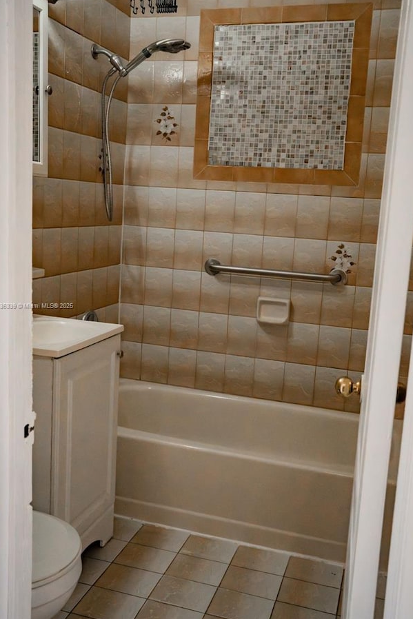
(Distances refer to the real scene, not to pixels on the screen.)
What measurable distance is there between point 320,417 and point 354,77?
1541mm

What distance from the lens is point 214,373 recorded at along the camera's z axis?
317 centimetres

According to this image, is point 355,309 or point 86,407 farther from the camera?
point 355,309

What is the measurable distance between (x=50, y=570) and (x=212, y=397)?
60.6 inches

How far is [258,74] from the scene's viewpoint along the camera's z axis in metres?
2.89

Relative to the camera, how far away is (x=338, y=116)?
2.81 m

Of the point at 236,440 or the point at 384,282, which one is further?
the point at 236,440

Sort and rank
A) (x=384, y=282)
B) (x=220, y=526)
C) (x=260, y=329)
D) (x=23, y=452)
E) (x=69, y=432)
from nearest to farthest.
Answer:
(x=384, y=282)
(x=23, y=452)
(x=69, y=432)
(x=220, y=526)
(x=260, y=329)

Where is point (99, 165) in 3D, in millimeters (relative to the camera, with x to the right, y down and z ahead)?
(-495, -669, 2890)

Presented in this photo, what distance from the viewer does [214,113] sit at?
298cm

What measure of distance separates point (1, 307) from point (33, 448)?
989mm

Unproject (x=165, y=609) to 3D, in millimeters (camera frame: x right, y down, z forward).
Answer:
(-133, 982, 2050)

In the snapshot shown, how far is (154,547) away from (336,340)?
49.1 inches

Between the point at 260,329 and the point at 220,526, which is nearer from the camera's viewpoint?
the point at 220,526

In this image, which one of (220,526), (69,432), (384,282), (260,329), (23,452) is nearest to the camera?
(384,282)

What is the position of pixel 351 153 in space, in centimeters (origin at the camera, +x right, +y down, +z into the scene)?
(65, -71, 282)

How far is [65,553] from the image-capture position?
1691mm

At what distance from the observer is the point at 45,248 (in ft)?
8.29

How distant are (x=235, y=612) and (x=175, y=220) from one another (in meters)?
1.82

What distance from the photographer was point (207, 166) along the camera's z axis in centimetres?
303

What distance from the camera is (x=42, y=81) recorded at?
236 cm

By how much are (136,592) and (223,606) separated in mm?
300

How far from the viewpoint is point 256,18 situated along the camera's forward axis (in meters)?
2.86
